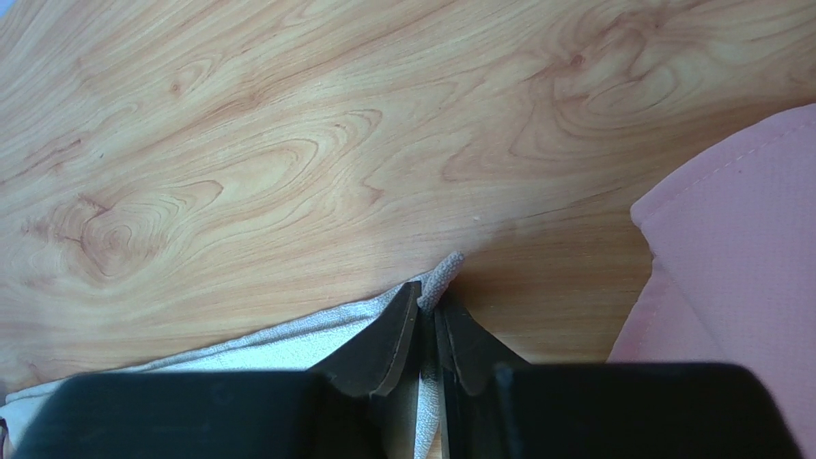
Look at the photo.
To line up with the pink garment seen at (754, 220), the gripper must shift right.
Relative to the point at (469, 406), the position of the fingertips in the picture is higher.
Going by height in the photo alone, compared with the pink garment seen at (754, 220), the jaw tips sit lower.
